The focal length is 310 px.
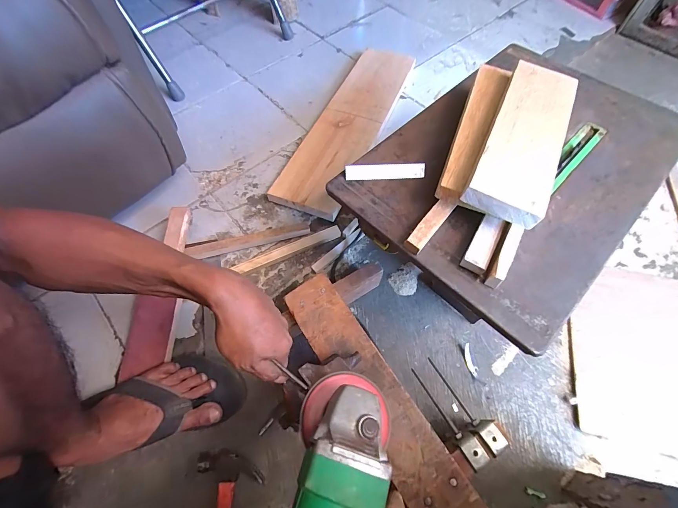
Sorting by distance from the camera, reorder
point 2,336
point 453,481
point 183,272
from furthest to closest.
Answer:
point 453,481, point 183,272, point 2,336

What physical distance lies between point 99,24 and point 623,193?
76.2 cm

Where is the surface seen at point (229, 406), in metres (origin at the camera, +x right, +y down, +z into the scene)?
(-0.180, 0.251, 0.511)

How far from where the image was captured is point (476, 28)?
1.035 meters

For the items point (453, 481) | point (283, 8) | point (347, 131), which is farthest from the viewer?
point (283, 8)

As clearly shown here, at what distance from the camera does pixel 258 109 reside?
853mm

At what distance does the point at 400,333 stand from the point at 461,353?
11.4 cm

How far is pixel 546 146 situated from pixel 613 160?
0.171m

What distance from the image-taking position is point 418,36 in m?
1.015

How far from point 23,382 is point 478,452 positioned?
50.4 centimetres

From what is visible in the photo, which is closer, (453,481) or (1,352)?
(1,352)

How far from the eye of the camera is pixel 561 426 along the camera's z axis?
0.507 m

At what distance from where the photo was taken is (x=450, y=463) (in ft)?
1.277

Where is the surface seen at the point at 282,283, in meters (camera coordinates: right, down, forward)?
(-0.114, 0.060, 0.630)

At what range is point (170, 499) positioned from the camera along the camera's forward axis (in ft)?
1.509

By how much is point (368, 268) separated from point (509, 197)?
260mm

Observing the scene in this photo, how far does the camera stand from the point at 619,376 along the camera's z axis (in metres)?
0.532

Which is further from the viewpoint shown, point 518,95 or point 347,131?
point 347,131

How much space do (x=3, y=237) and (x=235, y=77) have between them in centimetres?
80.3

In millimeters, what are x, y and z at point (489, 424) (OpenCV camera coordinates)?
(208, 237, 430)

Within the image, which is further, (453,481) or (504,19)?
(504,19)

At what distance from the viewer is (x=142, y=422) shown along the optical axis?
442 mm

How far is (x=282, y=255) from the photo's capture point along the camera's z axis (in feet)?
2.086
